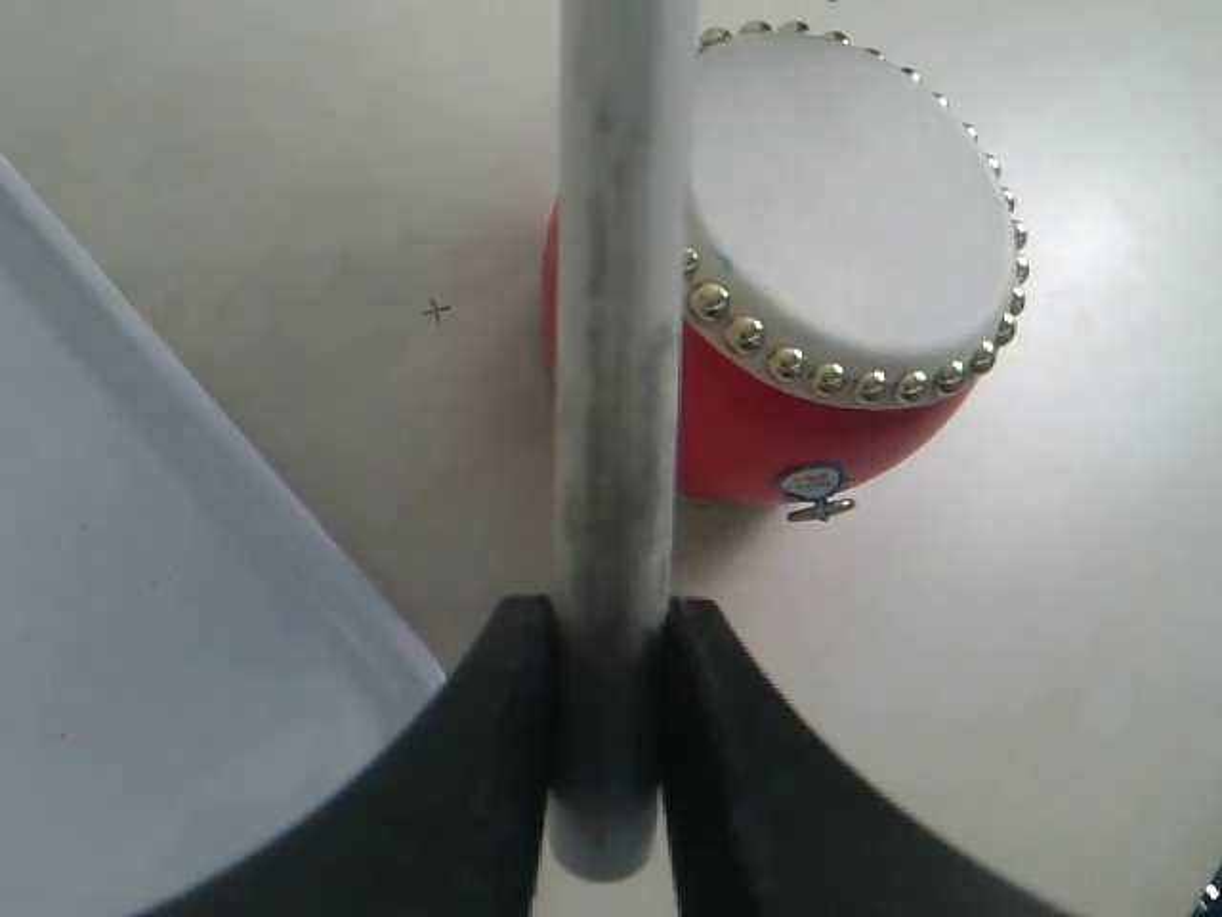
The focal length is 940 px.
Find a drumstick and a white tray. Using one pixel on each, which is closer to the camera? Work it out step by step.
Drumstick: at (625, 48), depth ≈ 9.2 cm
White tray: at (205, 667), depth ≈ 25.3 cm
Comparison: 9.2 < 25.3
Closer: drumstick
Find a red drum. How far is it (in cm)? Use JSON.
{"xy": [854, 272], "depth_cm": 24.2}
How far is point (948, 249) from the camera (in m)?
0.256
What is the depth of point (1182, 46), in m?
0.533
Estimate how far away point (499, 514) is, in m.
0.297
